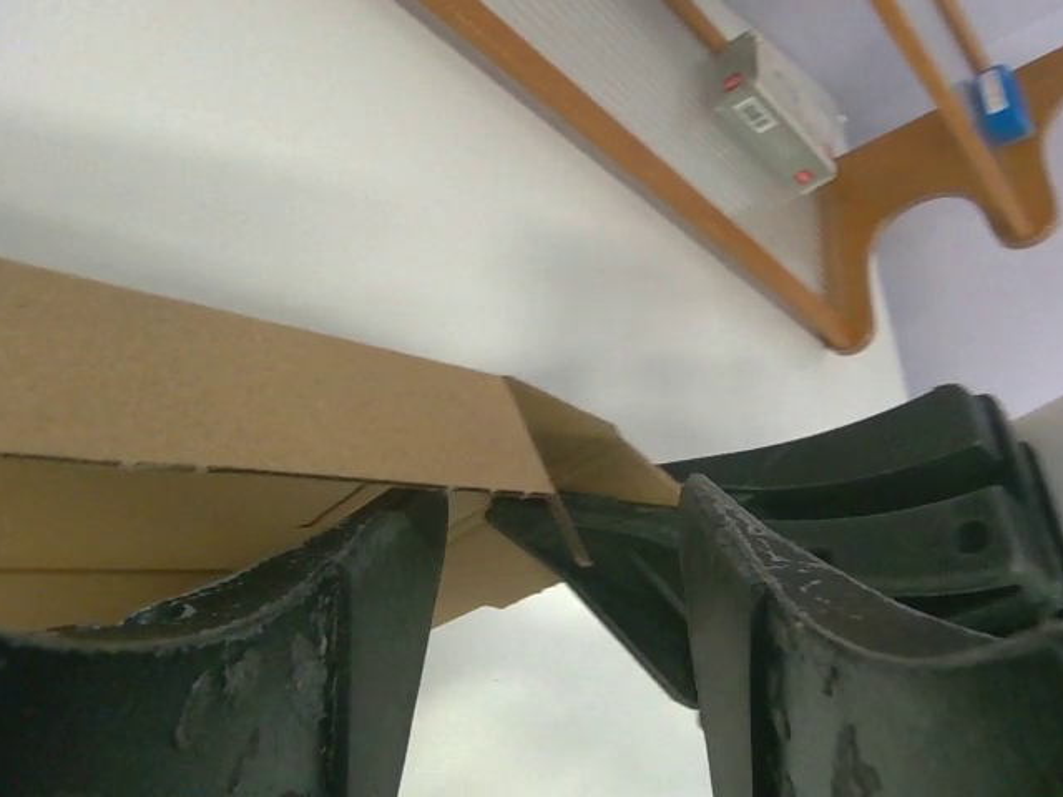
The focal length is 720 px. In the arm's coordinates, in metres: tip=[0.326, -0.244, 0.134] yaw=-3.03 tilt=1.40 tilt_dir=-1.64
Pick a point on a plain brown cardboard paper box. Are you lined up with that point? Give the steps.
Plain brown cardboard paper box: pixel (138, 435)
Spot straight below the gripper: (290, 568)
Offset right in the picture ~ -0.079 m
Offset up in the picture ~ -0.015 m, ignoring height (the point only appears above the landing spot because of the viewpoint)
Picture right, in the arm's axes = (cos(yaw), sin(yaw)) = (cos(-3.03), sin(-3.03)) = (-0.994, -0.111)
Picture up, in the arm's axes = (-sin(yaw), cos(yaw)) = (0.111, -0.994)
Move = offset right * picture right + offset up * picture up = -0.079 * (-0.994, -0.111) + (-0.015) * (0.111, -0.994) = (0.077, 0.024) m
New position = tip + move = (0.326, -0.244) + (0.077, 0.024) = (0.403, -0.220) m
Length of the move = sqrt(0.077**2 + 0.024**2) = 0.081 m
Lined up (within 0.02 m)? 0.081 >= 0.02, so no
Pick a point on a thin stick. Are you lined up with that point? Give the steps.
Thin stick: pixel (955, 117)
Spot straight below the gripper: (290, 568)
Offset right in the picture ~ 0.262 m
Offset up in the picture ~ 0.276 m
Picture right, in the arm's axes = (cos(yaw), sin(yaw)) = (cos(-3.03), sin(-3.03)) = (-0.994, -0.111)
Picture up, in the arm's axes = (-sin(yaw), cos(yaw)) = (0.111, -0.994)
Move = offset right * picture right + offset up * picture up = 0.262 * (-0.994, -0.111) + 0.276 * (0.111, -0.994) = (-0.230, -0.303) m
New position = tip + move = (0.326, -0.244) + (-0.230, -0.303) = (0.096, -0.547) m
Length of the move = sqrt((-0.230)**2 + (-0.303)**2) = 0.380 m
Lined up (within 0.02 m)? 0.380 >= 0.02, so no
